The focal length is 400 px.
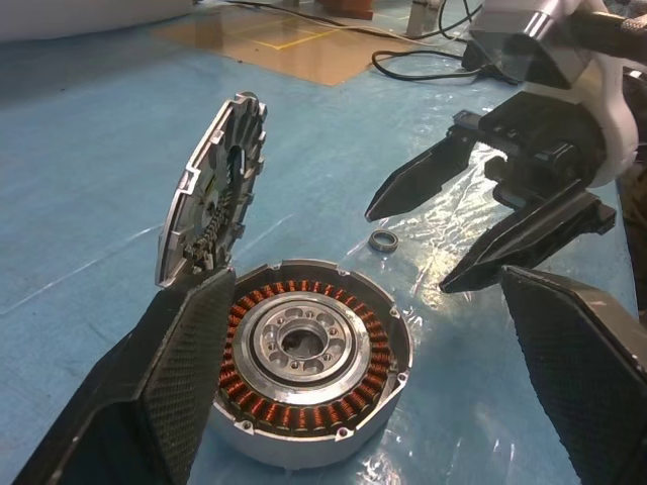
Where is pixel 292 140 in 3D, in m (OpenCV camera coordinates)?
(-0.032, -0.103, 0.392)

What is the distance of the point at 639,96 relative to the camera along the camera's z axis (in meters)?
0.189

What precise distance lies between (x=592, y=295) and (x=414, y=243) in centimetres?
21.1

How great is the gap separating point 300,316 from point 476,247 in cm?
8.5

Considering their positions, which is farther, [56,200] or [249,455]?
[56,200]

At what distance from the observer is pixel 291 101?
0.476 meters

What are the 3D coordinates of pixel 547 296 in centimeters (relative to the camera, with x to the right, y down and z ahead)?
(4.4, 1.0, 7.8)

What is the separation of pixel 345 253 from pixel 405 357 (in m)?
0.108

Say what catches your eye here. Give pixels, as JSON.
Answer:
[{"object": "tiny black ring", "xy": [384, 240]}, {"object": "lid", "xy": [215, 193]}]

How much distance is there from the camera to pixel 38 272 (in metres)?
0.227

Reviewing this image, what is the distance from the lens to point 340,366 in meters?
0.166

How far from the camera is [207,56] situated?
0.591 metres

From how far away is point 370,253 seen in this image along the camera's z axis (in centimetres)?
26.9

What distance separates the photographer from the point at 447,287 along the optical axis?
174 mm

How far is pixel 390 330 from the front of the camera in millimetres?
184

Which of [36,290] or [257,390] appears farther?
[36,290]

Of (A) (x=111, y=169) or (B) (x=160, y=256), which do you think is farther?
(A) (x=111, y=169)
